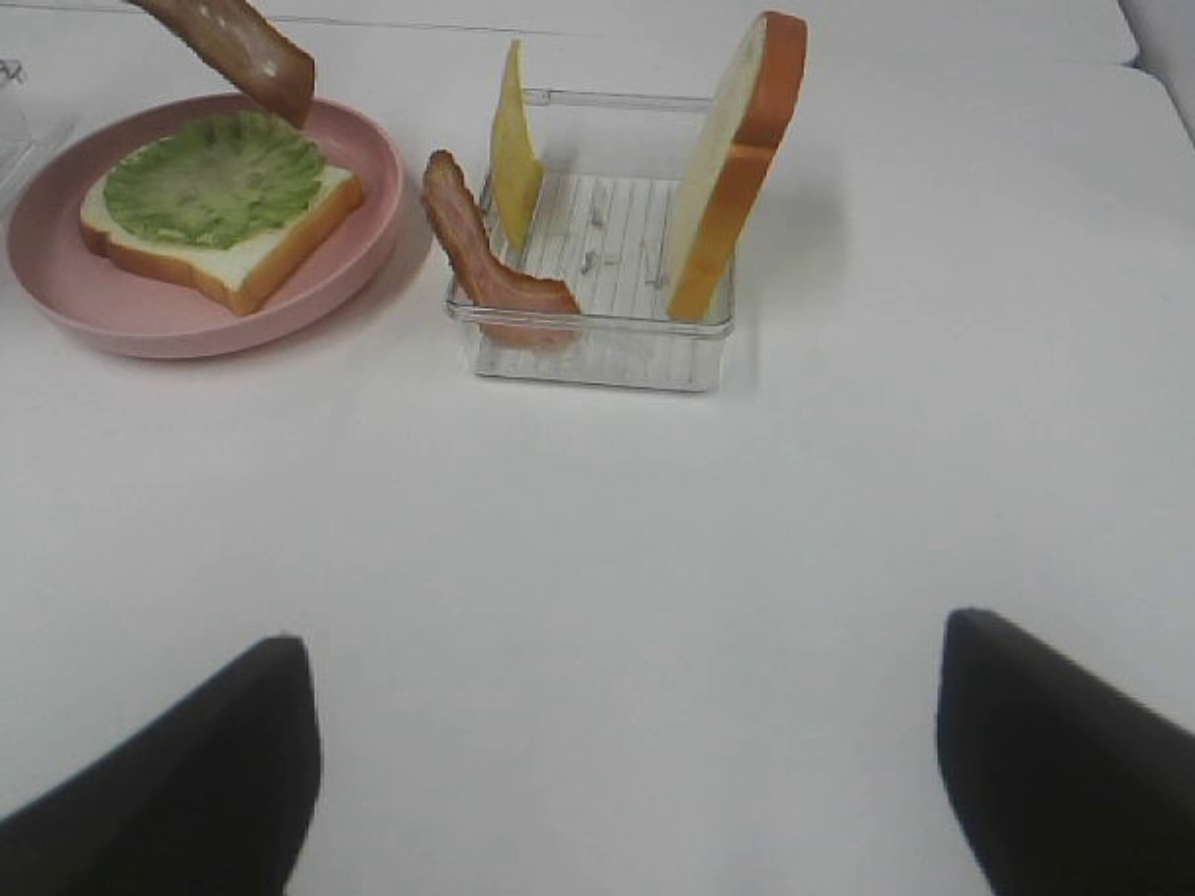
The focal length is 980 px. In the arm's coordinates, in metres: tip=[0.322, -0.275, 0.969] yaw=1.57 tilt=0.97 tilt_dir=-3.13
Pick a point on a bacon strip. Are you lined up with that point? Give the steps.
Bacon strip: at (498, 285)
Where the gripper would land if lowered straight down: below the image
Error right in the image ~ -0.050 m
Error up in the image ~ 0.278 m
Image right, in the arm's axes = (cos(yaw), sin(yaw)) = (cos(1.57), sin(1.57)) = (0.001, 1.000)
Image up, in the arm's axes = (-sin(yaw), cos(yaw)) = (-1.000, 0.001)
Move = error right * image right + error up * image up = -0.050 * (0.001, 1.000) + 0.278 * (-1.000, 0.001) = (-0.278, -0.050) m
Goal = tip + move = (0.322, -0.275) + (-0.278, -0.050) = (0.044, -0.325) m
Length of the move = sqrt((-0.278)**2 + (-0.050)**2) = 0.282 m
Lined up (within 0.02 m)? 0.282 >= 0.02, so no
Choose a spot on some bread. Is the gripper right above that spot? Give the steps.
Bread: at (755, 99)
Where the gripper would land if lowered straight down: below the image
Error right in the image ~ 0.064 m
Error up in the image ~ 0.312 m
Image right, in the arm's axes = (cos(yaw), sin(yaw)) = (cos(1.57), sin(1.57)) = (0.001, 1.000)
Image up, in the arm's axes = (-sin(yaw), cos(yaw)) = (-1.000, 0.001)
Move = error right * image right + error up * image up = 0.064 * (0.001, 1.000) + 0.312 * (-1.000, 0.001) = (-0.312, 0.064) m
Goal = tip + move = (0.322, -0.275) + (-0.312, 0.064) = (0.010, -0.211) m
Length of the move = sqrt((-0.312)**2 + 0.064**2) = 0.318 m
Lined up (within 0.02 m)? 0.318 >= 0.02, so no
